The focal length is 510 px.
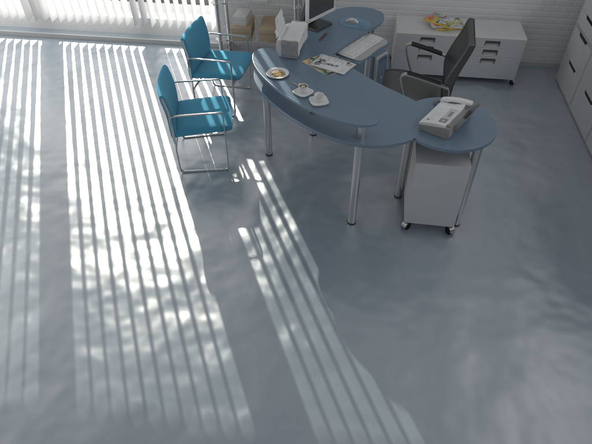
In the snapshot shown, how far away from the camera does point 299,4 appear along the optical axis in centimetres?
500

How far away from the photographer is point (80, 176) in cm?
418

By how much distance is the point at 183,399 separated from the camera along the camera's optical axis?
2.80 m

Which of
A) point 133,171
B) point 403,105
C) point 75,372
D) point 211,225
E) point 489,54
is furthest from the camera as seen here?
point 489,54

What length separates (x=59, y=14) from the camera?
589 centimetres

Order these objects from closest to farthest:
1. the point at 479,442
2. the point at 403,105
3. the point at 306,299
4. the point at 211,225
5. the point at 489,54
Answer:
the point at 479,442, the point at 306,299, the point at 403,105, the point at 211,225, the point at 489,54

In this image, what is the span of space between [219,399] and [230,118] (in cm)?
221

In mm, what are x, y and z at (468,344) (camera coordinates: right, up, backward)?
(1023, -725, -3040)

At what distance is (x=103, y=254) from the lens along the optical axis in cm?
356

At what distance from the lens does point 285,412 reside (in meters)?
2.74

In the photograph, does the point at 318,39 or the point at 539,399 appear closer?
the point at 539,399

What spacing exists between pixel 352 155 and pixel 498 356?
6.73 ft

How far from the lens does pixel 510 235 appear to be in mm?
3688

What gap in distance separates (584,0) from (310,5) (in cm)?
284

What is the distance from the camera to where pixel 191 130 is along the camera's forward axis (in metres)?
3.96

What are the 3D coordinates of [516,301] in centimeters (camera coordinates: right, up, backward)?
(140, -51, -326)

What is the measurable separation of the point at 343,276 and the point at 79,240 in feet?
6.21

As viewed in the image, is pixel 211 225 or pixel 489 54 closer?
pixel 211 225

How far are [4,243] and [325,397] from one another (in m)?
2.51

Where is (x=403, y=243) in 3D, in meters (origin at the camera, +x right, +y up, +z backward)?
(0.76, -0.15, -3.63)

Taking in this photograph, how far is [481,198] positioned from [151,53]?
3.90m

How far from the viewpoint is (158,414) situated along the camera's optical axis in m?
2.74

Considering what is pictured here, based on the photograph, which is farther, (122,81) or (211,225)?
(122,81)
